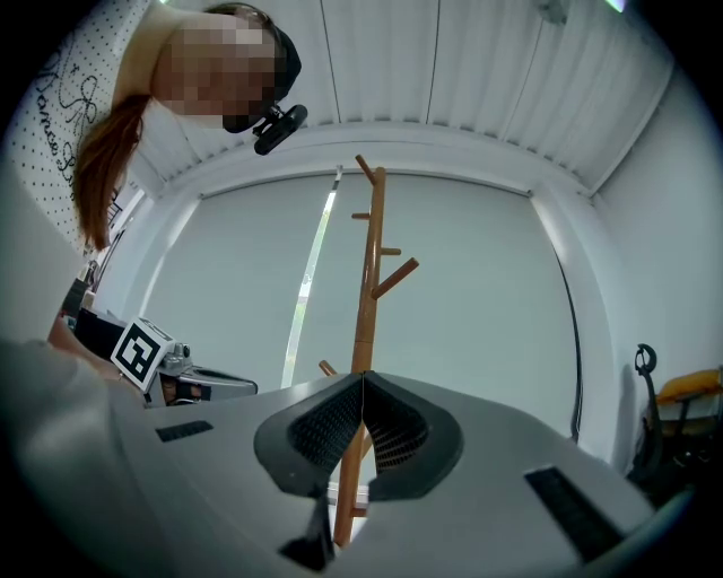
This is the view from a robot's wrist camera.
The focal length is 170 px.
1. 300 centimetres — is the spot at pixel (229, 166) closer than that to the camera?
yes
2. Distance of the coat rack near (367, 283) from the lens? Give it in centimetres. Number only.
30.8
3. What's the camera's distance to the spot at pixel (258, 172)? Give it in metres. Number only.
1.268
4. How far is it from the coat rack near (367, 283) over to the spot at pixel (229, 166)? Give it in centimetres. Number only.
204.2
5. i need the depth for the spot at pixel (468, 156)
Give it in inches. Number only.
40.8
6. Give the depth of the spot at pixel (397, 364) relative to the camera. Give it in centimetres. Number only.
68.8
